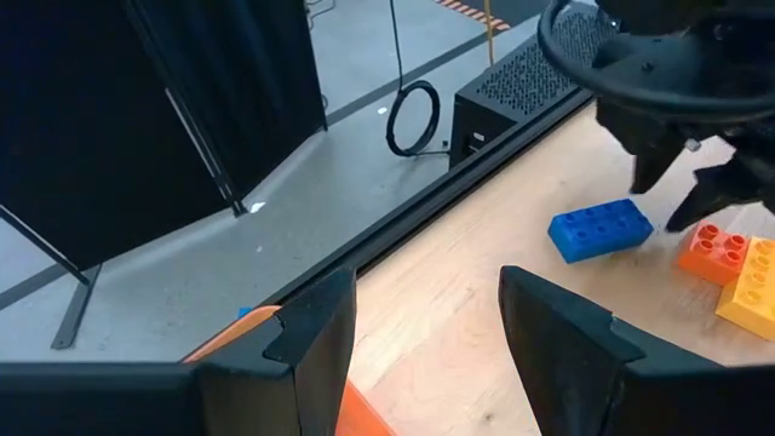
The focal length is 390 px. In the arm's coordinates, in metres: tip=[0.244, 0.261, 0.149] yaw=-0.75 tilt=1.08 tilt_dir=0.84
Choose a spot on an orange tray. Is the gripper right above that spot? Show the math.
Orange tray: pixel (359, 417)
Where the gripper would land: (418, 433)
Offset right in the image ≈ -0.029 m
Offset up in the image ≈ -0.003 m
Image right, in the arm's axes = (cos(yaw), sin(yaw)) = (cos(-0.75), sin(-0.75)) = (0.732, -0.682)
Image up, in the arm's axes = (-sin(yaw), cos(yaw)) = (0.682, 0.732)
Move = offset right · image right + offset up · image up = -0.029 · (0.732, -0.682) + (-0.003) · (0.682, 0.732) = (-0.023, 0.018) m
Target = tip + move = (0.244, 0.261) + (-0.023, 0.018) = (0.221, 0.279) m
Distance to move = √((-0.023)² + 0.018²) = 0.029 m
Lined up (within 0.02 m)? 0.029 ≥ 0.02, so no
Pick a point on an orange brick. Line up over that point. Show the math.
Orange brick: pixel (715, 248)
Where the gripper would land: (418, 433)
Offset right in the image ≈ 0.209 m
Offset up in the image ≈ 0.107 m
Image right, in the arm's axes = (cos(yaw), sin(yaw)) = (cos(-0.75), sin(-0.75)) = (0.732, -0.682)
Image up, in the arm's axes = (-sin(yaw), cos(yaw)) = (0.682, 0.732)
Move = offset right · image right + offset up · image up = 0.209 · (0.732, -0.682) + 0.107 · (0.682, 0.732) = (0.226, -0.064) m
Target = tip + move = (0.244, 0.261) + (0.226, -0.064) = (0.470, 0.197) m
Distance to move = √(0.226² + (-0.064)²) = 0.235 m
Lined up already (within 0.02 m)? 0.235 ≥ 0.02, so no
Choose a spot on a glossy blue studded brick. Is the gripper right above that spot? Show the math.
Glossy blue studded brick: pixel (603, 229)
Where the gripper would land: (418, 433)
Offset right in the image ≈ 0.137 m
Offset up in the image ≈ 0.125 m
Image right, in the arm's axes = (cos(yaw), sin(yaw)) = (cos(-0.75), sin(-0.75)) = (0.732, -0.682)
Image up, in the arm's axes = (-sin(yaw), cos(yaw)) = (0.682, 0.732)
Move = offset right · image right + offset up · image up = 0.137 · (0.732, -0.682) + 0.125 · (0.682, 0.732) = (0.186, -0.002) m
Target = tip + move = (0.244, 0.261) + (0.186, -0.002) = (0.430, 0.259) m
Distance to move = √(0.186² + (-0.002)²) = 0.186 m
Lined up (within 0.02 m)? 0.186 ≥ 0.02, so no
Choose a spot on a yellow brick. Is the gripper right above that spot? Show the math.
Yellow brick: pixel (746, 302)
Where the gripper would land: (418, 433)
Offset right in the image ≈ 0.208 m
Offset up in the image ≈ 0.068 m
Image right, in the arm's axes = (cos(yaw), sin(yaw)) = (cos(-0.75), sin(-0.75)) = (0.732, -0.682)
Image up, in the arm's axes = (-sin(yaw), cos(yaw)) = (0.682, 0.732)
Move = offset right · image right + offset up · image up = 0.208 · (0.732, -0.682) + 0.068 · (0.682, 0.732) = (0.199, -0.092) m
Target = tip + move = (0.244, 0.261) + (0.199, -0.092) = (0.443, 0.169) m
Distance to move = √(0.199² + (-0.092)²) = 0.219 m
Lined up (within 0.02 m)? 0.219 ≥ 0.02, so no
